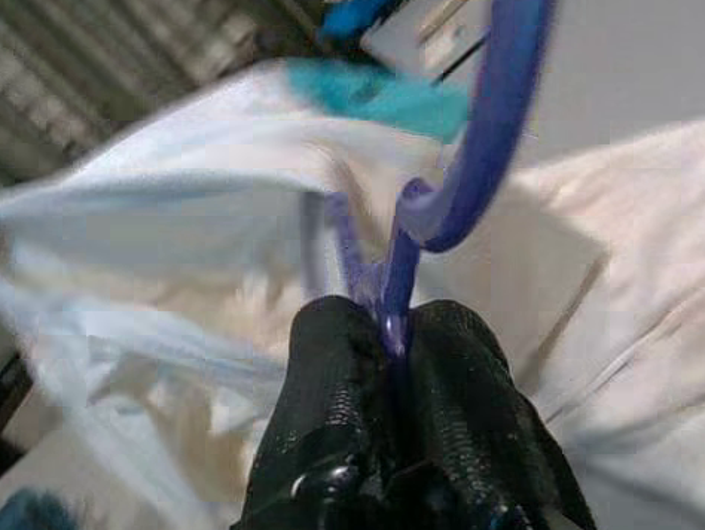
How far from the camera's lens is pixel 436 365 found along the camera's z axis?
0.246 feet

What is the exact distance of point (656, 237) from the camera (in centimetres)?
28.0

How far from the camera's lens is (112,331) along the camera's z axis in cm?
26.3

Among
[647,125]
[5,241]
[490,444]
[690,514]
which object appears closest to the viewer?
[490,444]

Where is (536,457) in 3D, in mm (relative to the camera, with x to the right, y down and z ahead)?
(19, 20, 63)

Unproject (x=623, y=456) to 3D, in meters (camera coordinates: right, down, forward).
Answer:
(0.106, 0.075, 0.234)

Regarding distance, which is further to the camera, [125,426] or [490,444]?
[125,426]

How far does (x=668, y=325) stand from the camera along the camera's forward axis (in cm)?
24.5

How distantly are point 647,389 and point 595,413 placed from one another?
0.024 m

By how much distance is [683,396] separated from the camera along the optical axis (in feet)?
0.734

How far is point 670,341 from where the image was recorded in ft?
0.788

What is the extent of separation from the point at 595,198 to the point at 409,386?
0.299 metres

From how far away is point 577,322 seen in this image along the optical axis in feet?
0.920

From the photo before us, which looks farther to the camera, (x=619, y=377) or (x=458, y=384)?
(x=619, y=377)

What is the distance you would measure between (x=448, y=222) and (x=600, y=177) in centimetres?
32.5

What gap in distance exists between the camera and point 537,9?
5.7cm

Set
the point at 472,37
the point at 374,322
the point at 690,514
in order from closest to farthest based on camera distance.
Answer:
the point at 374,322, the point at 690,514, the point at 472,37

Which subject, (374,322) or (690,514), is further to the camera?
(690,514)

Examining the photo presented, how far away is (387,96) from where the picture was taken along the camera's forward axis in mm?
272

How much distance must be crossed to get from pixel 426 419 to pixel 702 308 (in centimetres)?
21.7

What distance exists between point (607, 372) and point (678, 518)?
0.063m

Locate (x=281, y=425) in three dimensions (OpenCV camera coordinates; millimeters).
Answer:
(-8, 18, 67)

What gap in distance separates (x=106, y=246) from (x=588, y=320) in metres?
0.217
